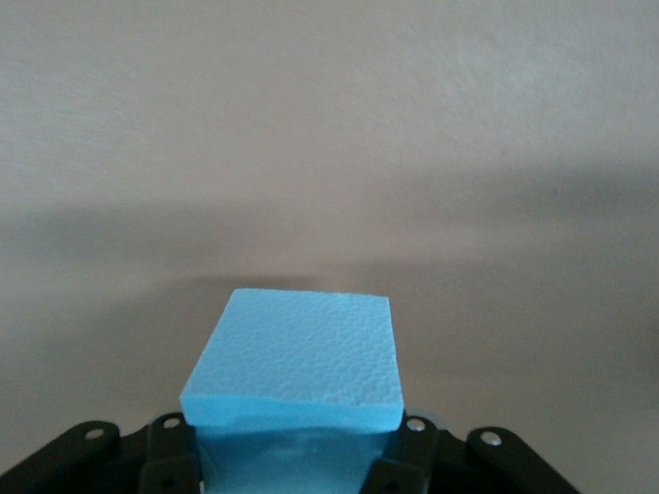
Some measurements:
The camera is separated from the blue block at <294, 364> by 12 cm.
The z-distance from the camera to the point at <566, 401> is 24 cm.
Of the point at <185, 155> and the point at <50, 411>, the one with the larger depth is the point at <50, 411>.
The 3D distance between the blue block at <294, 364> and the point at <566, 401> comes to 20 cm.
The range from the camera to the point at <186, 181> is 20 cm.
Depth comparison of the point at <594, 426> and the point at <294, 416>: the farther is the point at <594, 426>.
